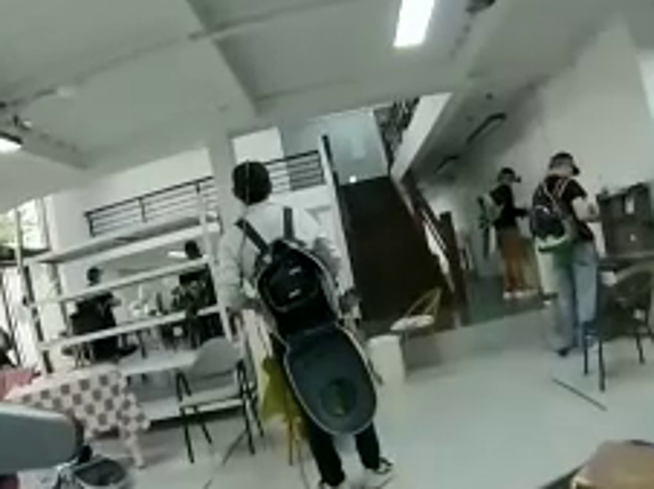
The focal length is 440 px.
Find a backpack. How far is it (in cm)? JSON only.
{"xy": [290, 276], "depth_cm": 172.8}
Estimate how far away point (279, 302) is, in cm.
173.6
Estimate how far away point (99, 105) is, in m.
3.165
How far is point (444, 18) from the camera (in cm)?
300.9
